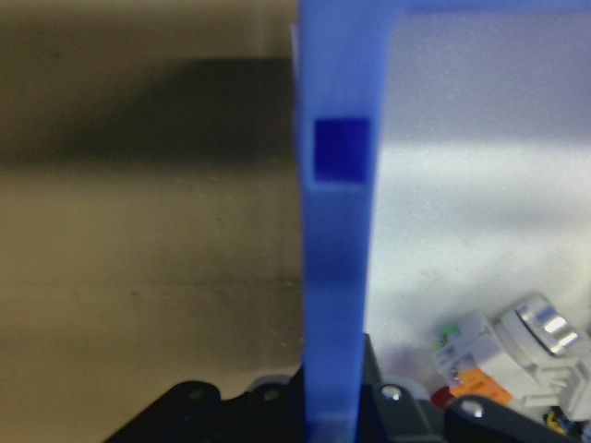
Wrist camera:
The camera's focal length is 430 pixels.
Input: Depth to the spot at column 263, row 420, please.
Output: In this image, the depth of the spot at column 263, row 420 is roughly 10.3 cm.
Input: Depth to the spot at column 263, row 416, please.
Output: In this image, the depth of the spot at column 263, row 416 is roughly 10.4 cm.
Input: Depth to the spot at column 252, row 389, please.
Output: In this image, the depth of the spot at column 252, row 389 is roughly 11.5 cm.
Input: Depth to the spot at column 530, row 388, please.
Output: In this image, the depth of the spot at column 530, row 388 is roughly 20.8 cm.
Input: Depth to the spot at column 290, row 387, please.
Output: In this image, the depth of the spot at column 290, row 387 is roughly 11.9 cm.
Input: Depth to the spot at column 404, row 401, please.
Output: In this image, the depth of the spot at column 404, row 401 is roughly 11.1 cm.
